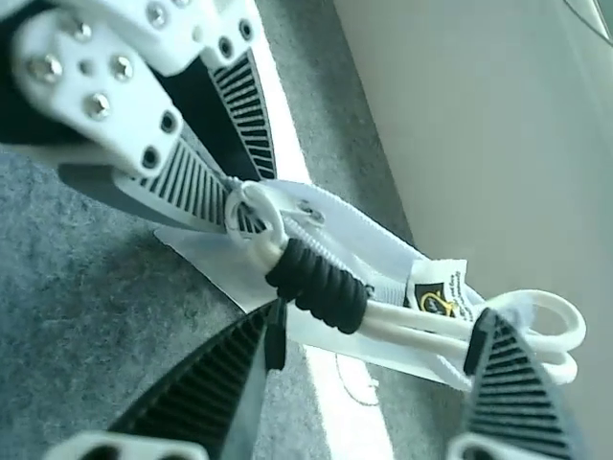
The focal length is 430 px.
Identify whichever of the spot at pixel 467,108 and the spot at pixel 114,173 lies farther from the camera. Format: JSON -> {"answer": "spot at pixel 467,108"}
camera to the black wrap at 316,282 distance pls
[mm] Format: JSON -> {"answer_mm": 123}
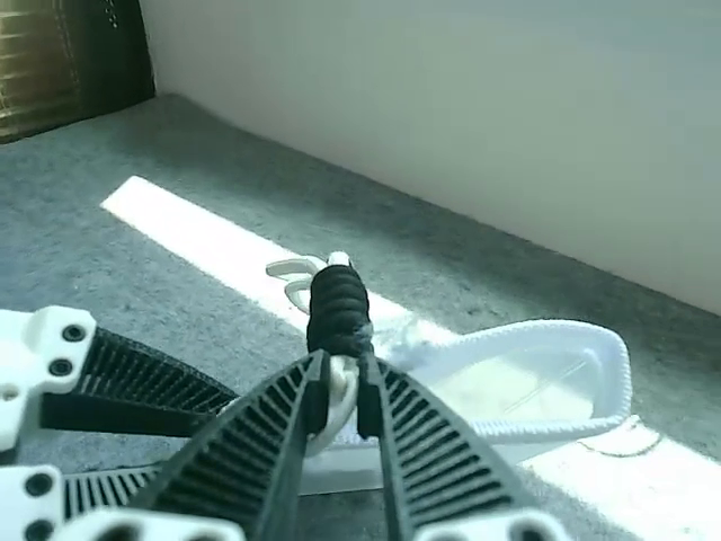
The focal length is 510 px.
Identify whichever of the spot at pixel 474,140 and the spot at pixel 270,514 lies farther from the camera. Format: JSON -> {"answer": "spot at pixel 474,140"}
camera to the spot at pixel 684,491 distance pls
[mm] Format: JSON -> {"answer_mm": 329}
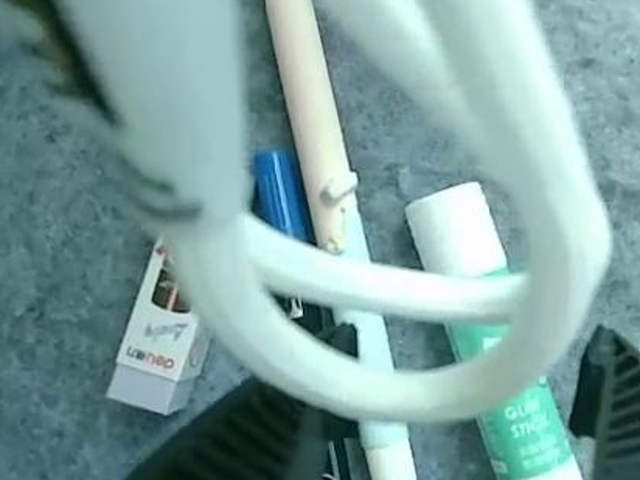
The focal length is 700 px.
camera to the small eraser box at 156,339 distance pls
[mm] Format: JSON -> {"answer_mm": 170}
